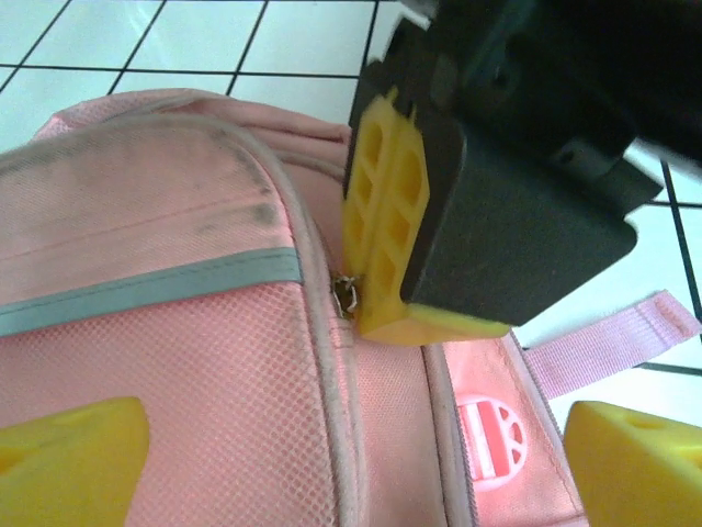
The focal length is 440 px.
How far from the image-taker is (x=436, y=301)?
0.304 ft

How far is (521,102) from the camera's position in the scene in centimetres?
7.4

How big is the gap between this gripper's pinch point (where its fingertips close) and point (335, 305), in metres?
0.037

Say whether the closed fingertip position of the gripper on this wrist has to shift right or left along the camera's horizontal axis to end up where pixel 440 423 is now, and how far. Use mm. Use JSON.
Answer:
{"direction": "right", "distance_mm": 27}

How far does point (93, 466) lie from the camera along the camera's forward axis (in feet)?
0.245

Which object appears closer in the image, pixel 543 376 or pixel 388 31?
pixel 543 376

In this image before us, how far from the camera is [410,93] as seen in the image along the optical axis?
88 mm

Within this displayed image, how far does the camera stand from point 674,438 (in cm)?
7.4

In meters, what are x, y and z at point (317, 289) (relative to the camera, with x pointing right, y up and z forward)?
(-0.009, -0.006, 0.120)

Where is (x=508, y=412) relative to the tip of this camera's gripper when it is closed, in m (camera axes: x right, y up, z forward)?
(0.068, -0.029, 0.094)

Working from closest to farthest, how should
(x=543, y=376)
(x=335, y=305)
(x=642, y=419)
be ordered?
(x=642, y=419)
(x=335, y=305)
(x=543, y=376)

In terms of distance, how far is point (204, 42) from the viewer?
0.367 m

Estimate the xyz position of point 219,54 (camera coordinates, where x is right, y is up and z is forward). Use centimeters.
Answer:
(-10.7, 17.5, 35.7)

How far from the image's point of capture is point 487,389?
0.191 meters

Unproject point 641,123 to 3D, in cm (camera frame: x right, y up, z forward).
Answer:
(5.4, 2.6, 7.9)

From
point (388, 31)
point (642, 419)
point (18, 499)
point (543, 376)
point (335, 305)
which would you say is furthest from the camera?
point (388, 31)

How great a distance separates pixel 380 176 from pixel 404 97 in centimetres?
1.9

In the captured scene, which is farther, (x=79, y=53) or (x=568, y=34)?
(x=79, y=53)

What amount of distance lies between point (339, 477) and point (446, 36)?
9.8cm

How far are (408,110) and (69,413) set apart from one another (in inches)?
3.54

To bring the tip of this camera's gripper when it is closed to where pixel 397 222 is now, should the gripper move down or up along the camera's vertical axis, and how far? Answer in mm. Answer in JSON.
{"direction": "up", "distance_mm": 44}

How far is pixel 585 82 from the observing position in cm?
7.3

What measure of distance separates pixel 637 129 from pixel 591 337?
16.5cm

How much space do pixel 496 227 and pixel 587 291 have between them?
0.584 ft

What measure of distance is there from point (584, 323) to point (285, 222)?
6.89 inches

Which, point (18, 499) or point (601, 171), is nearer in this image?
point (18, 499)

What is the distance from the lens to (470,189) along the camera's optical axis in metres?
0.076
